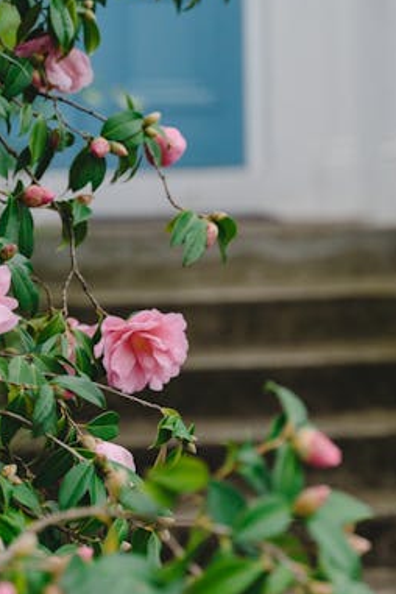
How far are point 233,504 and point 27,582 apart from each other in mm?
148

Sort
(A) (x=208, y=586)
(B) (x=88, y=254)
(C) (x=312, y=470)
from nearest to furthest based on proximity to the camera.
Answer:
(A) (x=208, y=586) < (C) (x=312, y=470) < (B) (x=88, y=254)

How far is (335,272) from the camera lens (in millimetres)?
3868

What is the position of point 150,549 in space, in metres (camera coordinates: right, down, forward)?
(-0.04, 0.24, 1.21)

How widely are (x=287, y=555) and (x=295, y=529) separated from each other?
5.79 ft

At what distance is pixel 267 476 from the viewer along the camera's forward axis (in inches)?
34.7

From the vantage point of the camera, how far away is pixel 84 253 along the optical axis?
12.3 ft

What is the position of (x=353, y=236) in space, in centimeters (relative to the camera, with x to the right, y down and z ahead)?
(48, -19, 393)

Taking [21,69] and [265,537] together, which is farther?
[21,69]

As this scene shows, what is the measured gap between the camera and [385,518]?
9.90ft

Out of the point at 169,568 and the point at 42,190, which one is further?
the point at 42,190

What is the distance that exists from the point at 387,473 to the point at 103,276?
1.03m

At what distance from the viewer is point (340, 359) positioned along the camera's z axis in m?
3.40

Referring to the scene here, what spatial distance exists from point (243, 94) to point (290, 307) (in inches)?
61.8

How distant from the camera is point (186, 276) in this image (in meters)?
3.73

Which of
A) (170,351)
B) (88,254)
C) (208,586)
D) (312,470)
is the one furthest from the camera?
(88,254)

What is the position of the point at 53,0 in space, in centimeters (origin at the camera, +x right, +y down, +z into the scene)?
(-16, -32, 137)

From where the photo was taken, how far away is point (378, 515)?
9.82 ft

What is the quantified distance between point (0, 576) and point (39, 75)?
2.34 ft

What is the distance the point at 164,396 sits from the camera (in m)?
3.21

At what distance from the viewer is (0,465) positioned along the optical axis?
4.52 feet

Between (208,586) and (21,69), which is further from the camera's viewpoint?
(21,69)

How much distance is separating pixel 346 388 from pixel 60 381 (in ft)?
7.09
